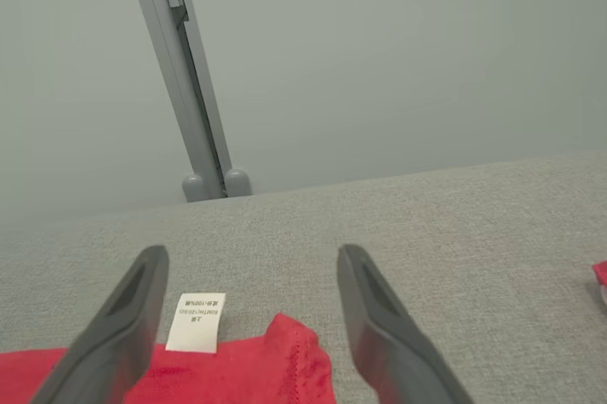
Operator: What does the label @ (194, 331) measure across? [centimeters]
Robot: Looks like 2.2 cm.
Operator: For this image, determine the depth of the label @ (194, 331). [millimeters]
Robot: Depth: 203 mm.
